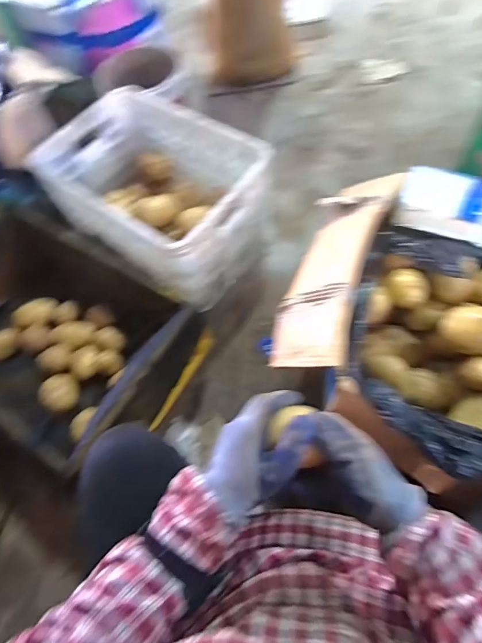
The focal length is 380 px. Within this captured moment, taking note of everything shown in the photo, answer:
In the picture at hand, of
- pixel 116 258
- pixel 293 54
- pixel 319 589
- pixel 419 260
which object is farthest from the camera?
pixel 293 54

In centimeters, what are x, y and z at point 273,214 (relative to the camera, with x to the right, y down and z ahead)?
(9.2, -30.3, 106.8)

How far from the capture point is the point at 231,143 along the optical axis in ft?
3.08

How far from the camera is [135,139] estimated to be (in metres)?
1.05

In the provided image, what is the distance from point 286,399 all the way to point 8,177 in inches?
37.28

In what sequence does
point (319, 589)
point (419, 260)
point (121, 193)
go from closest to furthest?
point (319, 589) < point (419, 260) < point (121, 193)

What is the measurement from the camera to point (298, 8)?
5.244 feet

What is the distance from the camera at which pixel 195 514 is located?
0.38 meters

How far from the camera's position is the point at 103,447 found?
19.15 inches

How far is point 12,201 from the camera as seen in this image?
39.20 inches

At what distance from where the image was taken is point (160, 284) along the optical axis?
993mm

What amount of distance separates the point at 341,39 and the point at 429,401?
1.57 meters

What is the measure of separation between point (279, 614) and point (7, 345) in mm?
848

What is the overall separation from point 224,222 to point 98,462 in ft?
1.87

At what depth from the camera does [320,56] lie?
57.00 inches

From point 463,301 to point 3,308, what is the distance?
106.3cm

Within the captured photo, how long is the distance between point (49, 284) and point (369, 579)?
1.04 meters

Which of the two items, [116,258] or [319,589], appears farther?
[116,258]

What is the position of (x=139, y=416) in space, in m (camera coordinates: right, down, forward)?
(-0.202, 0.188, 0.767)

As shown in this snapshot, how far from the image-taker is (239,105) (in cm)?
156.3

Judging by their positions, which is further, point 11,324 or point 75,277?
point 75,277

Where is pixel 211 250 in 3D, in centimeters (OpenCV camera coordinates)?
(-6.7, -16.3, 87.7)

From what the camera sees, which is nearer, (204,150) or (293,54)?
(204,150)
